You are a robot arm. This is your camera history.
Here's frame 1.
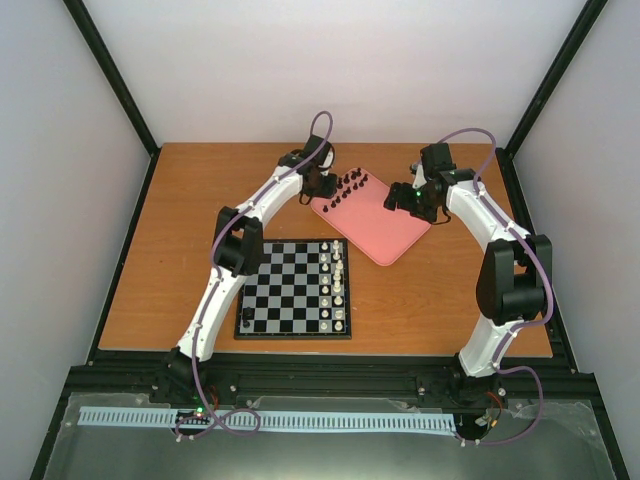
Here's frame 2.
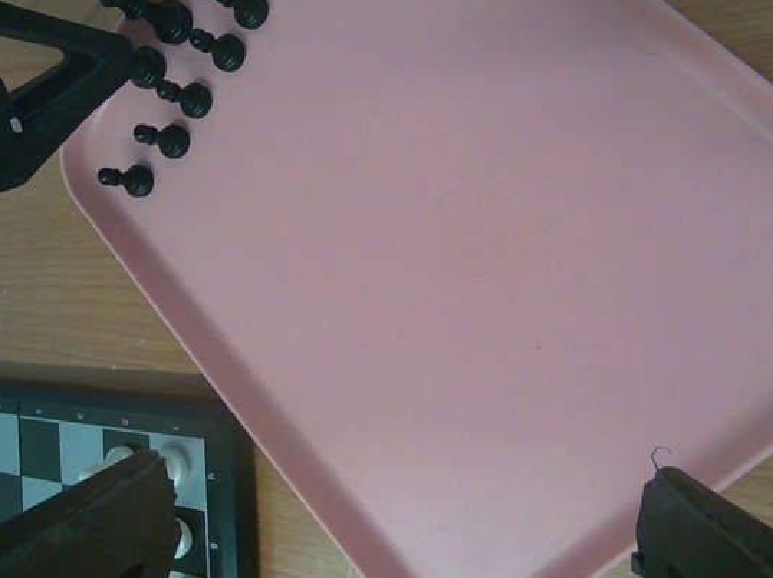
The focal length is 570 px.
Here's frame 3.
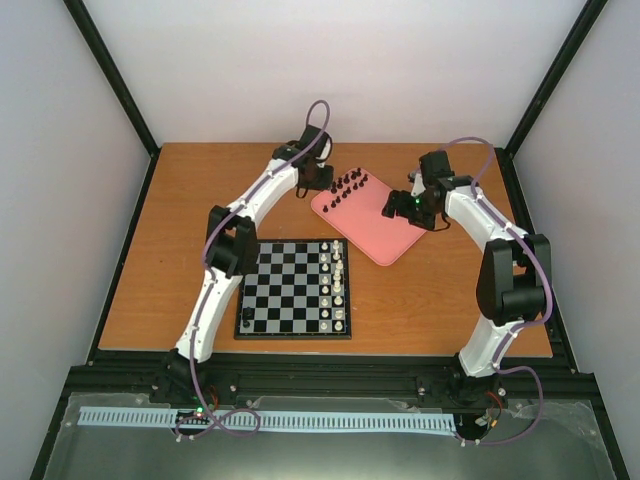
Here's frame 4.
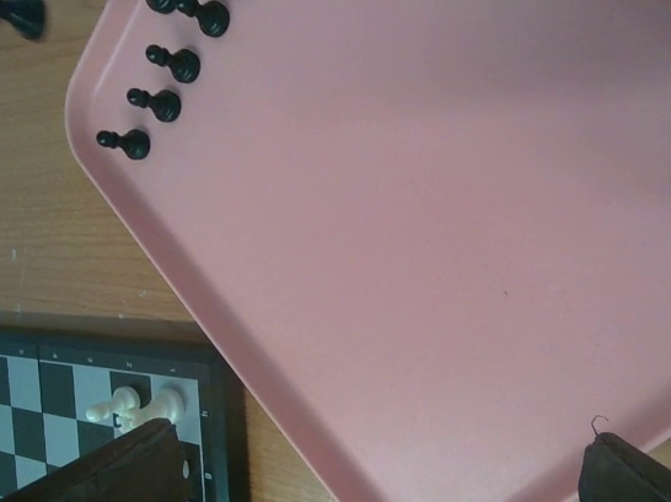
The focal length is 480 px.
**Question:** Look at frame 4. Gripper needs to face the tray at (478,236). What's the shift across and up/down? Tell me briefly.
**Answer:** 1.4 in right and 0.3 in up.

